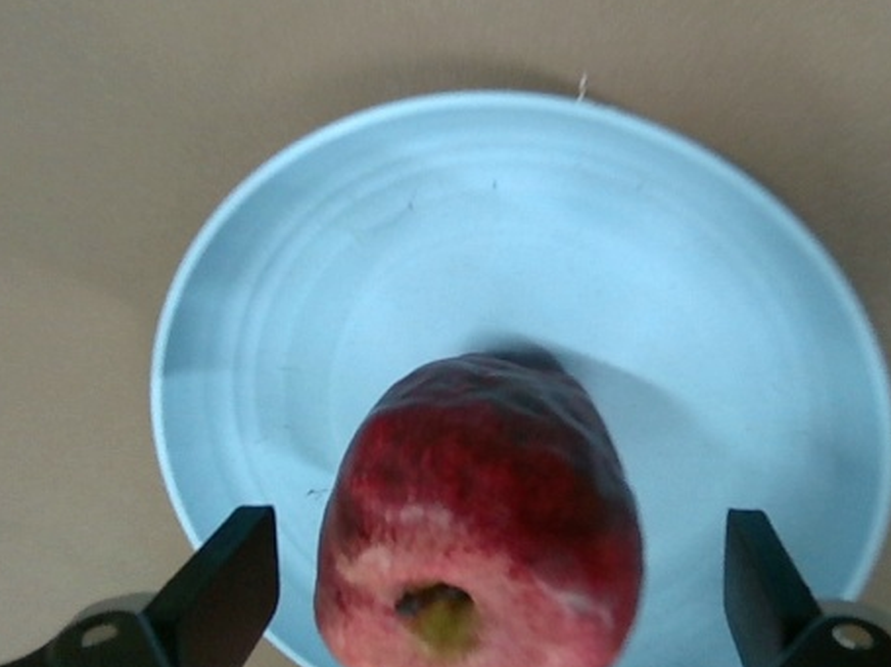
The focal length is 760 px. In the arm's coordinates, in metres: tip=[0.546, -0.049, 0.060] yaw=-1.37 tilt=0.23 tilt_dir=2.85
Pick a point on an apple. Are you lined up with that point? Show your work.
Apple: at (478, 566)
Where the gripper would land: (501, 553)
Error right in the picture ≈ 0.001 m
Error up in the picture ≈ 0.013 m
Picture right, in the arm's axes = (cos(yaw), sin(yaw)) = (cos(-1.37), sin(-1.37)) = (0.199, -0.980)
Picture up, in the arm's axes = (-sin(yaw), cos(yaw)) = (0.980, 0.199)
Move = error right × picture right + error up × picture up = 0.001 × (0.199, -0.980) + 0.013 × (0.980, 0.199) = (0.013, 0.002) m
New position = tip + move = (0.546, -0.049) + (0.013, 0.002) = (0.559, -0.047) m
Length of the move = √(0.013² + 0.002²) = 0.013 m
Lined up (within 0.02 m)? 0.013 < 0.02, so yes
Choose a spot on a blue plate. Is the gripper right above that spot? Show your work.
Blue plate: at (435, 227)
Where the gripper would land: (501, 553)
Error right in the picture ≈ -0.024 m
Error up in the picture ≈ 0.060 m
Picture right, in the arm's axes = (cos(yaw), sin(yaw)) = (cos(-1.37), sin(-1.37)) = (0.199, -0.980)
Picture up, in the arm's axes = (-sin(yaw), cos(yaw)) = (0.980, 0.199)
Move = error right × picture right + error up × picture up = -0.024 × (0.199, -0.980) + 0.060 × (0.980, 0.199) = (0.054, 0.035) m
New position = tip + move = (0.546, -0.049) + (0.054, 0.035) = (0.600, -0.014) m
Length of the move = √(0.054² + 0.035²) = 0.064 m
Lined up (within 0.02 m)? 0.064 ≥ 0.02, so no
